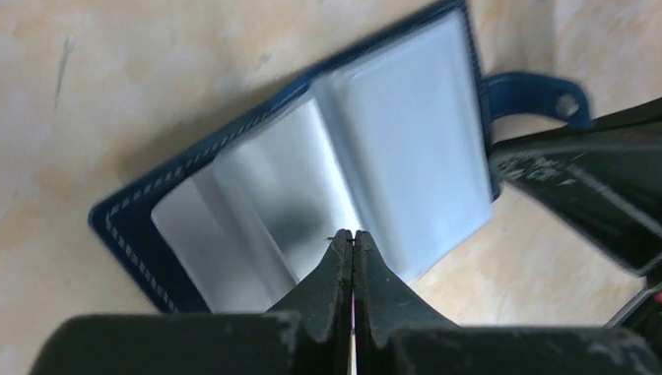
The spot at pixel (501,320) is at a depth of 258 mm.
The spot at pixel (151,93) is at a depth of 124 mm.
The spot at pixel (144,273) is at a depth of 133 mm.
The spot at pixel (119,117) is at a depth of 121 mm.
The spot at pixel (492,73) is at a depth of 195 mm.
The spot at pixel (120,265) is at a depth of 130 mm.
